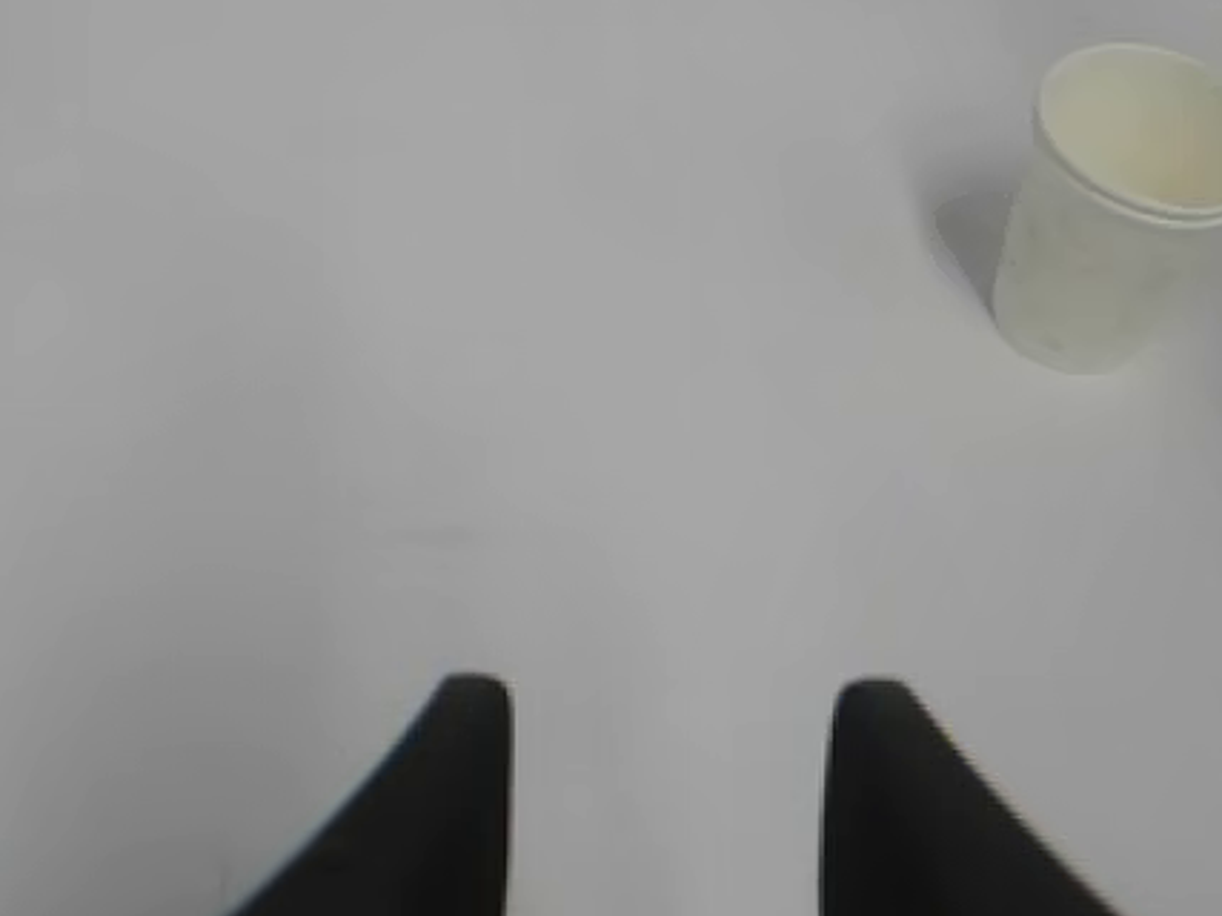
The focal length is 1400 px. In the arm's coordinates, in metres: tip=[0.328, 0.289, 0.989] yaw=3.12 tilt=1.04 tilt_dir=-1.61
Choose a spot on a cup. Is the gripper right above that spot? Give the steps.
Cup: at (1123, 204)
Going straight down, the gripper lands: below the picture
Error right in the picture ≈ 0.128 m
Error up in the picture ≈ 0.227 m
Picture right, in the arm's axes = (cos(yaw), sin(yaw)) = (cos(3.12), sin(3.12)) = (-1.000, 0.022)
Picture up, in the arm's axes = (-sin(yaw), cos(yaw)) = (-0.022, -1.000)
Move = error right * picture right + error up * picture up = 0.128 * (-1.000, 0.022) + 0.227 * (-0.022, -1.000) = (-0.133, -0.224) m
Target = tip + move = (0.328, 0.289) + (-0.133, -0.224) = (0.195, 0.065) m
Length of the move = sqrt((-0.133)^2 + (-0.224)^2) = 0.261 m
Lined up (within 0.02 m)? 0.261 >= 0.02, so no
